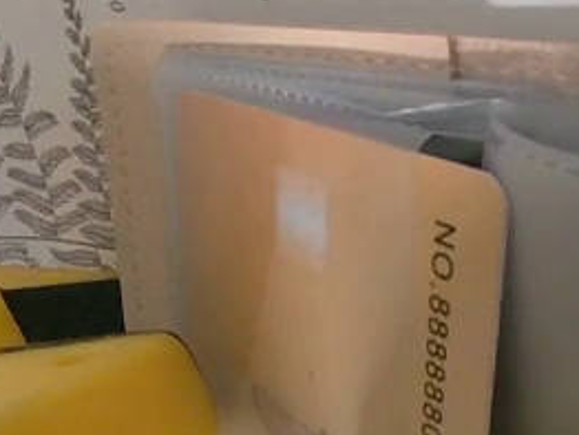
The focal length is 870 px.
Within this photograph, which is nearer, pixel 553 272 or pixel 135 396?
pixel 553 272

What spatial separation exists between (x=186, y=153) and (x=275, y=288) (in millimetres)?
24

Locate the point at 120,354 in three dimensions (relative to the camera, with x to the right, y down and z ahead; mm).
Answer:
(-19, 16, 103)

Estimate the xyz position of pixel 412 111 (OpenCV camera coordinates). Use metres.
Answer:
(0.013, -0.011, 0.089)

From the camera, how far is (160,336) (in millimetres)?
110

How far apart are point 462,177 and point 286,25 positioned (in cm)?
4.1

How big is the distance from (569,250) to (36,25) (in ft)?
0.351

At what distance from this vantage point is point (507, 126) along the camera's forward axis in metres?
0.081

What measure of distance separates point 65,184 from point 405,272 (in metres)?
0.089

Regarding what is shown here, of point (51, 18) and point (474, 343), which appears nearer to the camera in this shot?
point (474, 343)

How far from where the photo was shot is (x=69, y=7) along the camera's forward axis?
0.463ft

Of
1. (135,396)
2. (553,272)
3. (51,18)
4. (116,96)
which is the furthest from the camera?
(51,18)

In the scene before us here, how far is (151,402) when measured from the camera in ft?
0.341

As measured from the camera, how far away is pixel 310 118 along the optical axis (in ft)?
0.305

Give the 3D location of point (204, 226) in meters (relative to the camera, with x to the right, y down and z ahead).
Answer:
(-0.011, 0.001, 0.115)

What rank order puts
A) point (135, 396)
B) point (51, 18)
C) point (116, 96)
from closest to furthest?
point (135, 396) < point (116, 96) < point (51, 18)

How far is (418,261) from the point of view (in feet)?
0.266

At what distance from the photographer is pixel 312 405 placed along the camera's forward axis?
100mm

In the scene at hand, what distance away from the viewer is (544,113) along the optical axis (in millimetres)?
80

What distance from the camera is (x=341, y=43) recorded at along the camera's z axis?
0.334ft

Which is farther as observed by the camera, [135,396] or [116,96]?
[116,96]

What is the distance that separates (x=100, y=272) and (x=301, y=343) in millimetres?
56
